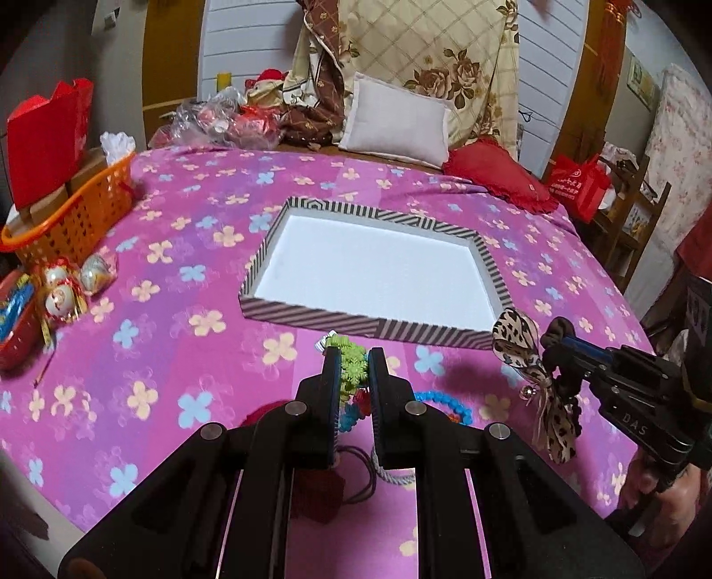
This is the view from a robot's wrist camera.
> Estimate the distance that separates the spot at pixel (x=527, y=149) and the striped tray at (x=356, y=319). Answer in a sentence.
Measured point to point, the spot at pixel (x=527, y=149) and the striped tray at (x=356, y=319) are 141.3 cm apart.
> Can you tell how far the white pillow at (x=396, y=123) is from the camera? Answer in a sentence.
The white pillow at (x=396, y=123) has a depth from the camera of 85.2 cm.
> How far off is the red cushion at (x=499, y=174) from whoever took this picture? Answer in a sentence.
The camera's distance to the red cushion at (x=499, y=174) comes out to 75.0 cm.
> depth check: the striped tray at (x=356, y=319) beyond the spot at pixel (x=527, y=149)? Reply YES or NO.
NO
> Depth reading at the spot at pixel (x=198, y=255)? Answer in a sentence.
The range from the camera to the spot at pixel (x=198, y=255) is 34.7 cm.
> In terms of distance from the camera, does the spot at pixel (x=552, y=151) exceed the spot at pixel (x=393, y=137)? Reply YES or NO.
YES
> Please give distance of the red cushion at (x=499, y=174) from the white pillow at (x=396, y=123). Answer in a sentence.
Measured point to point, the red cushion at (x=499, y=174) and the white pillow at (x=396, y=123) are 40.5 cm apart.
